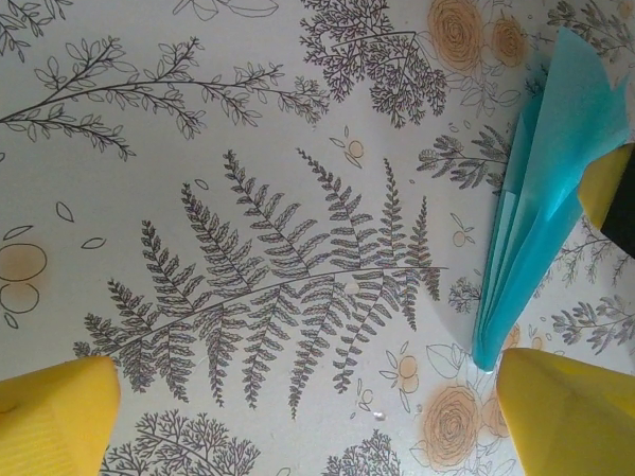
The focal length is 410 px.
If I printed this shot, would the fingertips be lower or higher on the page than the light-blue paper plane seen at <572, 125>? lower
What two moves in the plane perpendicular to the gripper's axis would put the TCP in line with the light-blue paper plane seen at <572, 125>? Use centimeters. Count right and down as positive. (14.8, -2.2)
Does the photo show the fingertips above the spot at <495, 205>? no
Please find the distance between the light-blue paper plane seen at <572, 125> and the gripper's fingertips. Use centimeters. 21.6
